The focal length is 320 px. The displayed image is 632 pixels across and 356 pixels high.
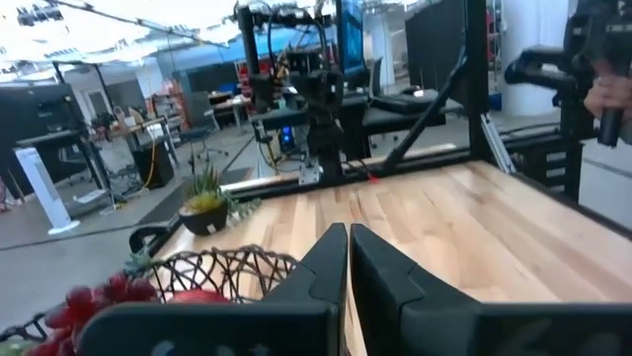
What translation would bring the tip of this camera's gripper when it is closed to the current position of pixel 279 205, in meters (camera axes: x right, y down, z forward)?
(-0.084, 0.027, 0.497)

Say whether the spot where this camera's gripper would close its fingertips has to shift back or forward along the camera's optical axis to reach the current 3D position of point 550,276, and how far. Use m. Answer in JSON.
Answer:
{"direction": "forward", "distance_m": 0.215}

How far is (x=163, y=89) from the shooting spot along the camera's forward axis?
12.958ft

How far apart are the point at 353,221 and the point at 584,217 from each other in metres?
0.299

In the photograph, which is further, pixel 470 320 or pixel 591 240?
pixel 591 240

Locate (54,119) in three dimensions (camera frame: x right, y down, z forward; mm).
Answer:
(-2677, -627, 3204)

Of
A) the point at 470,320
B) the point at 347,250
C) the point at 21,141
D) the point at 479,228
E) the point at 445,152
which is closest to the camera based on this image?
the point at 470,320

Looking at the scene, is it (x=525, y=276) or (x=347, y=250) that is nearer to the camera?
(x=347, y=250)

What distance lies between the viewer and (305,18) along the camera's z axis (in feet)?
1.806

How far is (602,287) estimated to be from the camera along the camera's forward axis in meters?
0.300

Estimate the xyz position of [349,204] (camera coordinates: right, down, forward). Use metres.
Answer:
(0.052, 0.040, 0.551)

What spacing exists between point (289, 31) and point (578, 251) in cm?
51.3

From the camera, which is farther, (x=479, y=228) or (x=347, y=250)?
(x=479, y=228)

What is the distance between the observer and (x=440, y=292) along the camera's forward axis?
61mm

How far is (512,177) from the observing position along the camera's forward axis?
52.6 centimetres

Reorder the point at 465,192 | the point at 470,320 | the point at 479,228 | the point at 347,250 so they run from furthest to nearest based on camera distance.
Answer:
the point at 465,192
the point at 479,228
the point at 347,250
the point at 470,320

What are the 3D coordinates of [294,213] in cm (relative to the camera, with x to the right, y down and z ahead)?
(-4.2, 5.6, 56.3)

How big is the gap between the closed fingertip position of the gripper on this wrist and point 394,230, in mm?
360

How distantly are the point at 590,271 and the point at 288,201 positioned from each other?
446 mm

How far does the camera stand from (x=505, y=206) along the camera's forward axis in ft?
1.492

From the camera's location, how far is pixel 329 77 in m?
0.534

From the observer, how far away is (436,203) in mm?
497

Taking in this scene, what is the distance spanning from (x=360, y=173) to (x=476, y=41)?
0.374 m

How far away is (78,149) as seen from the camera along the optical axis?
3333 millimetres

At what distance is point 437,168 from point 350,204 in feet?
0.638

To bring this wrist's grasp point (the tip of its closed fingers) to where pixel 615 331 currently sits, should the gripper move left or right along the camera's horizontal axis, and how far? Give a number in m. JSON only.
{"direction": "right", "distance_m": 0.023}

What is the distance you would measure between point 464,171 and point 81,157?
3915 mm
